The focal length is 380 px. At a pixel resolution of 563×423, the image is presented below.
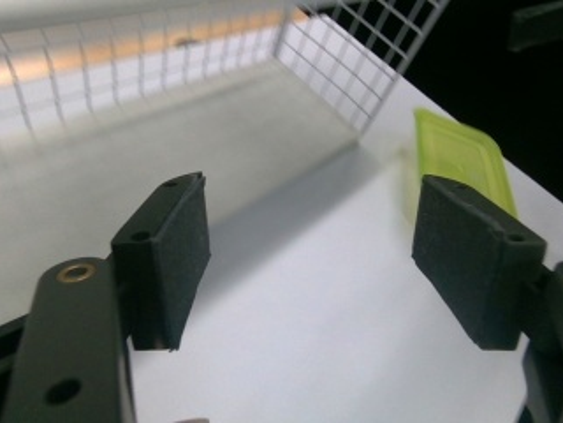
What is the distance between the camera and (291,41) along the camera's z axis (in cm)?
51.7

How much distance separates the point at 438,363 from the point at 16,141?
382 mm

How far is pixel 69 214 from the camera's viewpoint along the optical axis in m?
0.28

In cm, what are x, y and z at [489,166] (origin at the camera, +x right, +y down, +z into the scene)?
(23.4, -5.1, 42.4)

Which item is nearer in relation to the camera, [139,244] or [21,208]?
[139,244]

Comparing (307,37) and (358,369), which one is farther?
(307,37)

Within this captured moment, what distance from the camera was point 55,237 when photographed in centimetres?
26.3

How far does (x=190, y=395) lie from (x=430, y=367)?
19.0cm

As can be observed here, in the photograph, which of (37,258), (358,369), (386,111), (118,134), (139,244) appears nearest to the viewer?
(139,244)

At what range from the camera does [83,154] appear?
30.9 centimetres

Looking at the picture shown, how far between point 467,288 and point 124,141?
1.029ft

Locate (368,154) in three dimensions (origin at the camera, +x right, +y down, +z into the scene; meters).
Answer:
(0.102, -0.067, 0.445)

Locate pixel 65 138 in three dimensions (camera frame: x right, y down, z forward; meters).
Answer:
(-0.177, -0.060, 0.313)

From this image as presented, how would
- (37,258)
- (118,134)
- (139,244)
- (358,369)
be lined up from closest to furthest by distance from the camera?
(139,244) < (37,258) < (358,369) < (118,134)

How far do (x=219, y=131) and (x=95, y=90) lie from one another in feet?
0.39

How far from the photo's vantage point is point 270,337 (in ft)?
0.93

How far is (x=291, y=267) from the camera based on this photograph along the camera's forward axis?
0.32 meters

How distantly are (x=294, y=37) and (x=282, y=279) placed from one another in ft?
1.19

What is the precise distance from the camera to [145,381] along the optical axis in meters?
0.24

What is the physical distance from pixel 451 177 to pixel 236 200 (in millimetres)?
223

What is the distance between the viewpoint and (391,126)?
495 millimetres

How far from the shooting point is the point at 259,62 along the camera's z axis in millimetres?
465

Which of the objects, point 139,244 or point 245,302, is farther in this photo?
point 245,302
